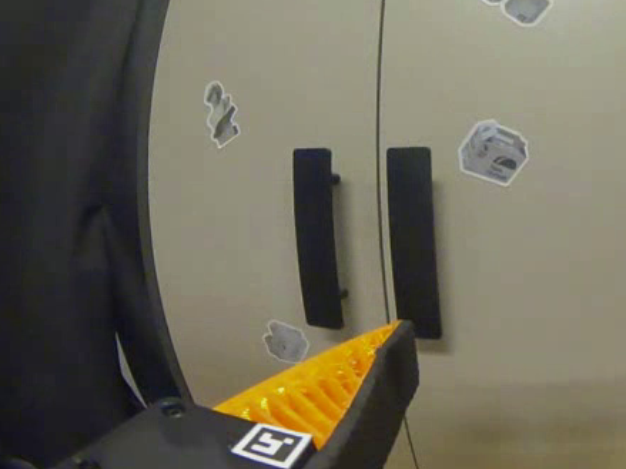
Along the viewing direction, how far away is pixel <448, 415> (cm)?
34.3 centimetres.
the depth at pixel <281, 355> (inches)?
16.5 inches.
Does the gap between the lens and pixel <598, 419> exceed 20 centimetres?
Yep.
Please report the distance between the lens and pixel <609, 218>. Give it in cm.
25.4 centimetres.
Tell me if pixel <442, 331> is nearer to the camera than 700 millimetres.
Yep.
